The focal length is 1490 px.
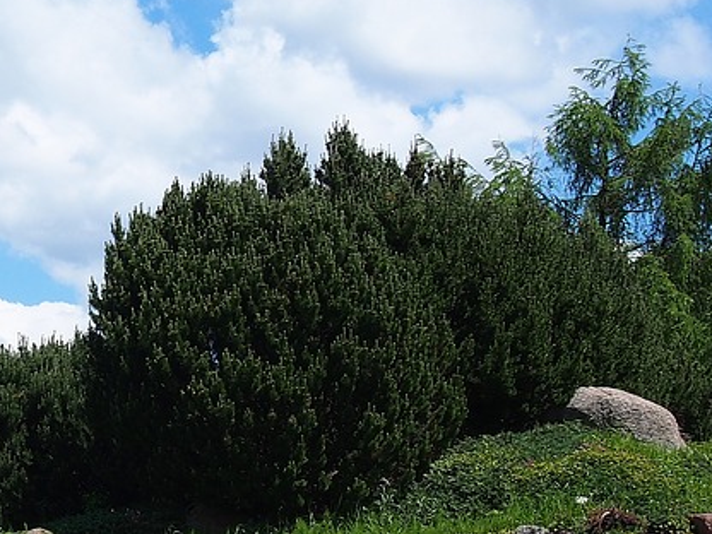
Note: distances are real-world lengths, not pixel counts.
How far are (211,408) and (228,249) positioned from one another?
6.12ft

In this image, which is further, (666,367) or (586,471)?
(666,367)

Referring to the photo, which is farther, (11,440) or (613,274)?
(613,274)

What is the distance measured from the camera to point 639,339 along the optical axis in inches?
712

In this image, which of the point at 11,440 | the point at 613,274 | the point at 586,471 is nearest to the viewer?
the point at 586,471

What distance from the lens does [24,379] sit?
16533 mm

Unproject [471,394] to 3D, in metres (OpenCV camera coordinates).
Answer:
(1.19, 1.36, 16.28)

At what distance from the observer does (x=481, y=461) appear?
14.2 m

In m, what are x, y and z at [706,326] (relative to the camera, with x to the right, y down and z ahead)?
(5.54, 1.00, 25.64)

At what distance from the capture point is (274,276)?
1409cm

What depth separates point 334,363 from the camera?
1366 centimetres

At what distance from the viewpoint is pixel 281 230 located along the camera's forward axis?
14543mm

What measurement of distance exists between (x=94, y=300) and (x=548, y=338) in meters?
4.75

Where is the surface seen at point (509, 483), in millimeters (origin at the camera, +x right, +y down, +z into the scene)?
(1316, 1910, 13485)

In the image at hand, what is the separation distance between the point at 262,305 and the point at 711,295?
48.6 feet

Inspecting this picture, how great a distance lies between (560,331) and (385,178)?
9.41ft

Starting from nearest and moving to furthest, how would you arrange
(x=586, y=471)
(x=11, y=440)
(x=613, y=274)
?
(x=586, y=471)
(x=11, y=440)
(x=613, y=274)

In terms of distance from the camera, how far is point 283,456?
43.9 ft

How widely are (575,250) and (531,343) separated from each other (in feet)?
7.30

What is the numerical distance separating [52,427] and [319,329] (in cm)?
388

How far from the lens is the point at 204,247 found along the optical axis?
14728 millimetres

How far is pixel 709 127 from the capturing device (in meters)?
32.4
